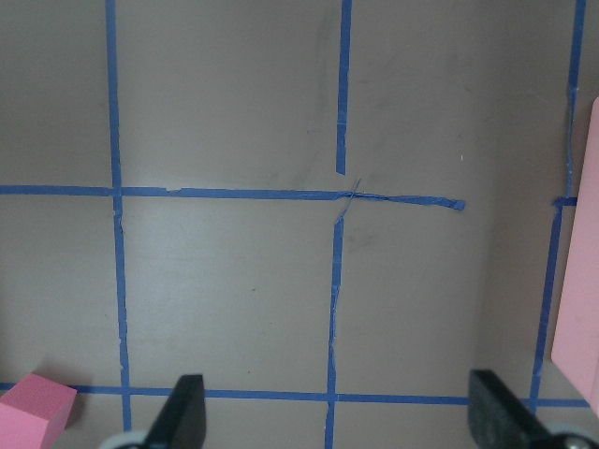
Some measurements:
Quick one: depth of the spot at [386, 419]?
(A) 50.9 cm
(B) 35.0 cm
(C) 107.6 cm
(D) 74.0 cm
(A)
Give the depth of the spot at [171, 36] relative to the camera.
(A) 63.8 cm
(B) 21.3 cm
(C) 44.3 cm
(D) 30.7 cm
(C)
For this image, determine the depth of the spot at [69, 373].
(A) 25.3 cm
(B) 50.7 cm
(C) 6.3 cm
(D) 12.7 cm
(B)
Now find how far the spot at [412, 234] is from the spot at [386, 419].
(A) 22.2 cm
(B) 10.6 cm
(A)
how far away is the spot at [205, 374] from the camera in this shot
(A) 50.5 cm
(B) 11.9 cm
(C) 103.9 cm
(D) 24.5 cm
(A)
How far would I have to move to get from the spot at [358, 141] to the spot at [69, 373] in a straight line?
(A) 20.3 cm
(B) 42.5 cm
(B)
